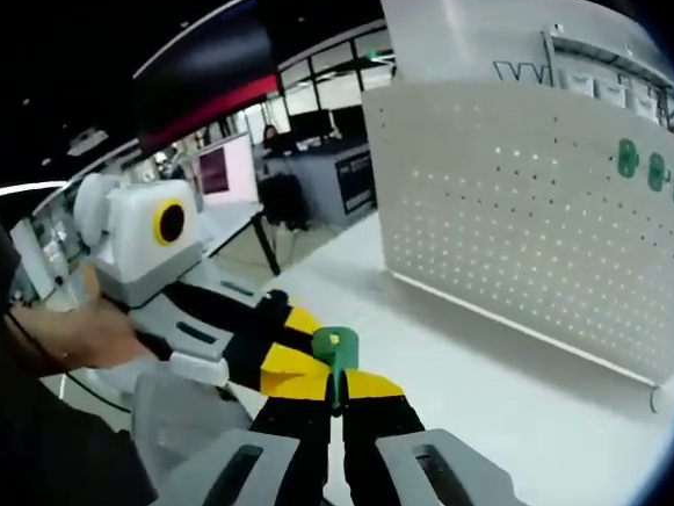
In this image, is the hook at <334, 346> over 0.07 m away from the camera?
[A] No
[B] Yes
B
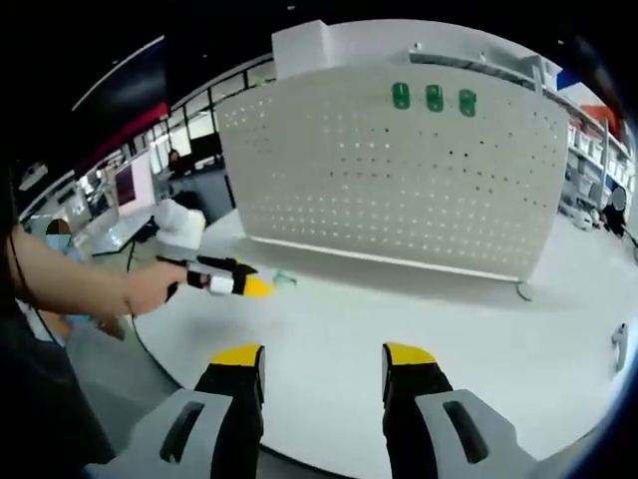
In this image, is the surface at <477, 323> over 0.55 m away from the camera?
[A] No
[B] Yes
A
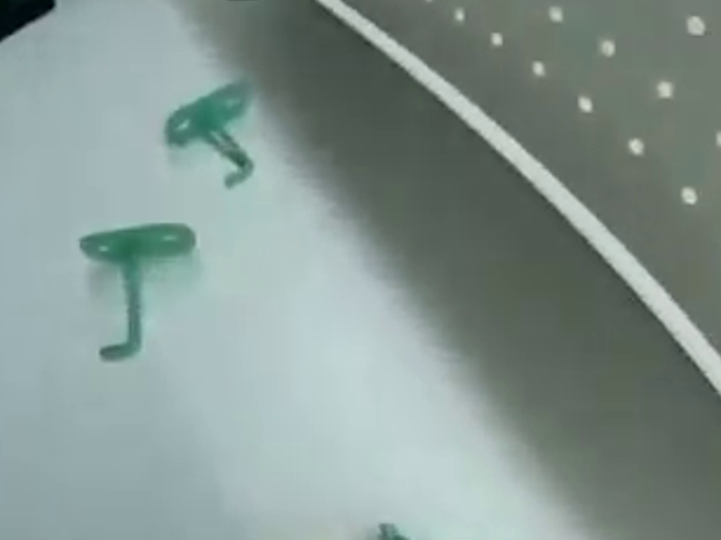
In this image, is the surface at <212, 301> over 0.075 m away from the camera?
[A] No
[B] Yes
B
